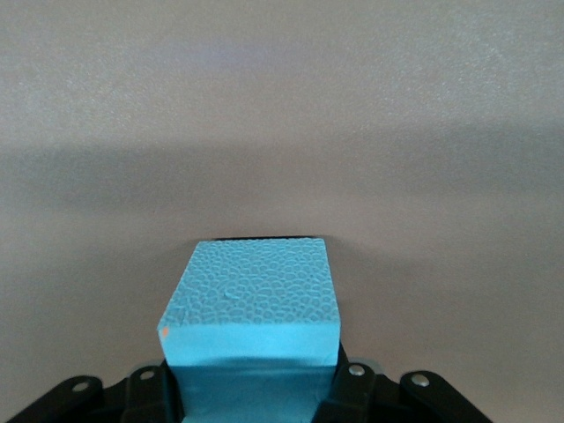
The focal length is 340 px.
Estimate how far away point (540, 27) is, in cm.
14.1
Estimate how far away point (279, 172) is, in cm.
15.8
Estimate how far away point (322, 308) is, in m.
0.112
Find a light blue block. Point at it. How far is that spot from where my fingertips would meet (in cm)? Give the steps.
Where the fingertips would meet: pixel (261, 337), depth: about 16.4 cm
Light blue block: pixel (249, 326), depth: about 10.5 cm
Ahead = object depth - fingertip depth = 10.5 - 16.4 = -5.9 cm
Right of the fingertips: about 0.0 cm
Down from the fingertips: about -2.5 cm
Distance = sqrt(ahead^2 + right^2 + down^2) = sqrt((-5.9)^2 + 0.0^2 + (-2.5)^2) = 6.4 cm
